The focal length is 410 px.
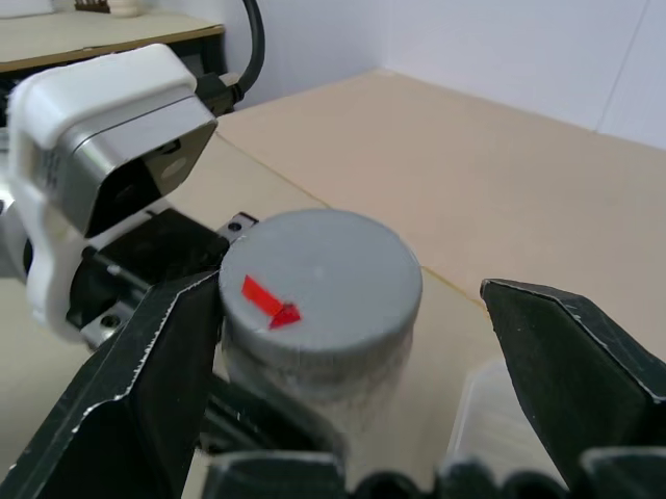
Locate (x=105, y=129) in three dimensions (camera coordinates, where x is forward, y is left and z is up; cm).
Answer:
(9.9, 5.4, 2.9)

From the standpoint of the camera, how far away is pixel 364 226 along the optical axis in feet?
0.344

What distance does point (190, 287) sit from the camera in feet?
0.255

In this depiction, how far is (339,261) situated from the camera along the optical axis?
0.320 feet

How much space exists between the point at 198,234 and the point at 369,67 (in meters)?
0.737

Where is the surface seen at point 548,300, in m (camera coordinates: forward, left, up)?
(0.076, -0.041, -0.010)

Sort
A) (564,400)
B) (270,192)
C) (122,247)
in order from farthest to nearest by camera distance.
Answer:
(270,192), (122,247), (564,400)

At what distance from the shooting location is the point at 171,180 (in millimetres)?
134

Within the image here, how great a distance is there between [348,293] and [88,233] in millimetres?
82

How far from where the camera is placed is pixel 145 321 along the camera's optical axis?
6.8 cm

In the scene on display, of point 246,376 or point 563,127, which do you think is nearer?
point 246,376

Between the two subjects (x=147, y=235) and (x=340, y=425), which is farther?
(x=147, y=235)

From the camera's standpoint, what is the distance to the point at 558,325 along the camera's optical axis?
0.073 metres

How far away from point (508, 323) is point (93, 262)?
0.130 meters

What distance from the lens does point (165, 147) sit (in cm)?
11.1

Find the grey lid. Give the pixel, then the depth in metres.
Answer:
(322, 274), 0.095 metres

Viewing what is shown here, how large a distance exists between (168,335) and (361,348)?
38 mm

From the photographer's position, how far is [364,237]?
0.102 meters
